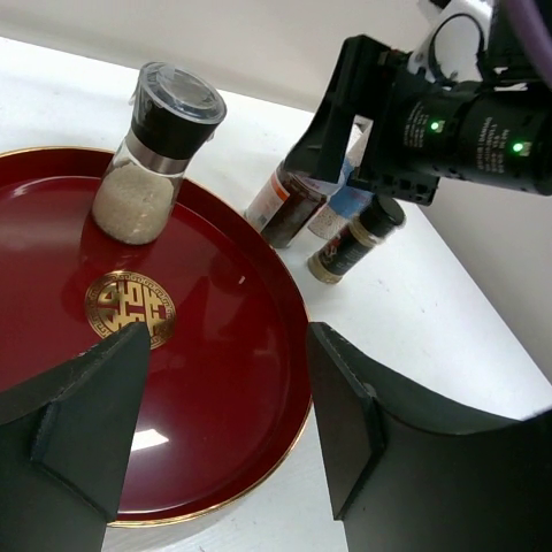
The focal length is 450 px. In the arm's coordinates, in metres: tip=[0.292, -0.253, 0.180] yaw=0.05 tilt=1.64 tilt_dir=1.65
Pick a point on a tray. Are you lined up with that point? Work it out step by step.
Tray: at (4, 281)
Spot straight below the gripper: (93, 485)
Error right in the picture: about -0.088 m
Error up in the picture: about 0.117 m
Picture right, in the arm's axes = (cos(yaw), sin(yaw)) = (cos(0.05), sin(0.05)) = (0.999, 0.050)
Picture up, in the arm's axes = (-sin(yaw), cos(yaw)) = (-0.050, 0.999)
Move = error right * picture right + error up * picture up = -0.088 * (0.999, 0.050) + 0.117 * (-0.050, 0.999) = (-0.094, 0.112) m
New position = tip + move = (0.292, -0.253) + (-0.094, 0.112) = (0.198, -0.141) m
Distance to move = sqrt((-0.094)^2 + 0.112^2) = 0.146 m
Lined up (within 0.02 m)? 0.146 >= 0.02, so no
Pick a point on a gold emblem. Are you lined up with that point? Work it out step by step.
Gold emblem: at (122, 298)
Spot straight below the gripper: (93, 485)
Error right in the picture: about -0.009 m, ignoring height (the point only appears right of the landing spot because of the viewpoint)
Error up in the picture: about 0.134 m
Picture right, in the arm's axes = (cos(yaw), sin(yaw)) = (cos(0.05), sin(0.05)) = (0.999, 0.050)
Picture up, in the arm's axes = (-sin(yaw), cos(yaw)) = (-0.050, 0.999)
Move = error right * picture right + error up * picture up = -0.009 * (0.999, 0.050) + 0.134 * (-0.050, 0.999) = (-0.016, 0.133) m
New position = tip + move = (0.292, -0.253) + (-0.016, 0.133) = (0.276, -0.120) m
Distance to move = sqrt((-0.016)^2 + 0.133^2) = 0.134 m
Lined up (within 0.02 m)? 0.134 >= 0.02, so no
